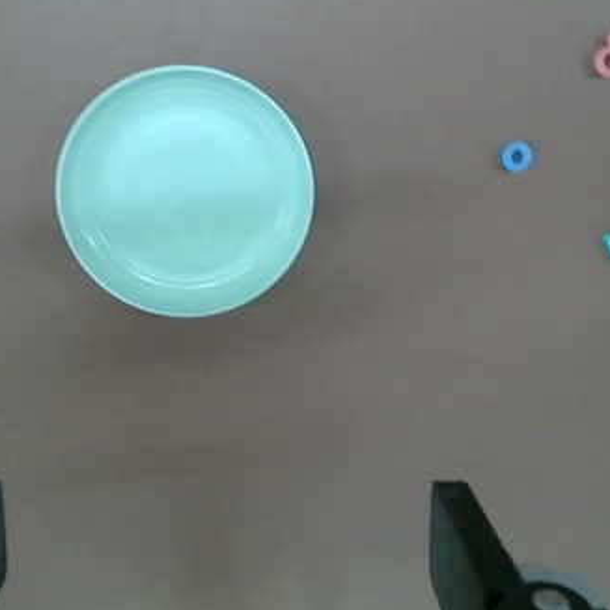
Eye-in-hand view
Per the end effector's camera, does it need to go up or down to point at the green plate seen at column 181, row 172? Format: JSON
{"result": "up"}

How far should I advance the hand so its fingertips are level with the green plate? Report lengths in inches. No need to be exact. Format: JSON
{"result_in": 16}

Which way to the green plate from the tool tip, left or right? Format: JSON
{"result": "left"}

